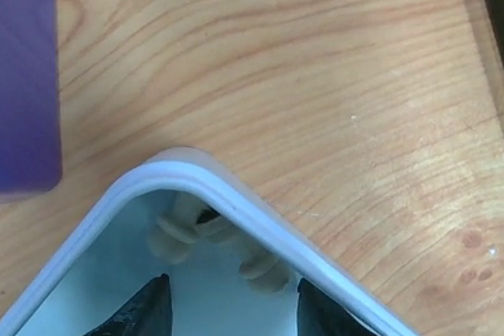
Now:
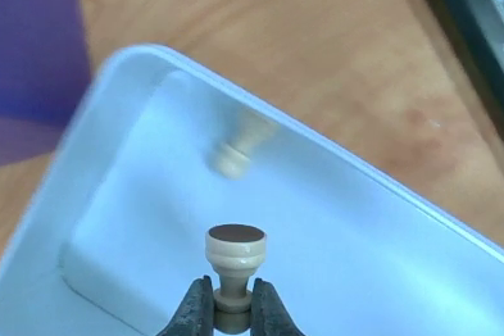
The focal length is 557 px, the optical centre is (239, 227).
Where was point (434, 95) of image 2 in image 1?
[499, 216]
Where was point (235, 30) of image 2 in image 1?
[267, 88]
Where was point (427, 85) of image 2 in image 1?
[493, 203]
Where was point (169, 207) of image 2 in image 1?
hidden
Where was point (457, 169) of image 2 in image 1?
out of view
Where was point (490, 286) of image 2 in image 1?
out of view
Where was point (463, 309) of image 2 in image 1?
out of view
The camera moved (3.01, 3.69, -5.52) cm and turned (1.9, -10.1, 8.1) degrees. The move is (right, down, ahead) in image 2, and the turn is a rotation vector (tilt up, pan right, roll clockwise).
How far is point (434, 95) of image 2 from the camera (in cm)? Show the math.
In image 1: (499, 216)
Lens distortion: small
Corrected for the turn = (499, 216) rotated by (-1.9, 10.1, -8.1) degrees = (627, 186)
Shift in x = 627 - 434 = 193 px
Pixels from centre = 627 - 239 = 388 px
Depth = (focal length * move right - pixels from centre * move ahead) / shift = (557 * 3.01 - 388 * (-5.52)) / 193 = (1676.57 - (-2141.76)) / 193 = 3818.33 / 193 = 19.8 cm
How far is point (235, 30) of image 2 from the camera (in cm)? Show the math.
In image 1: (267, 88)
Lens distortion: small
Corrected for the turn = (267, 88) rotated by (-1.9, 10.1, -8.1) degrees = (347, 95)
Shift in x = 347 - 235 = 112 px
Pixels from centre = 347 - 239 = 108 px
Depth = (focal length * move right - pixels from centre * move ahead) / shift = (557 * 3.01 - 108 * (-5.52)) / 112 = (1676.57 - (-596.16)) / 112 = 2272.73 / 112 = 20.3 cm
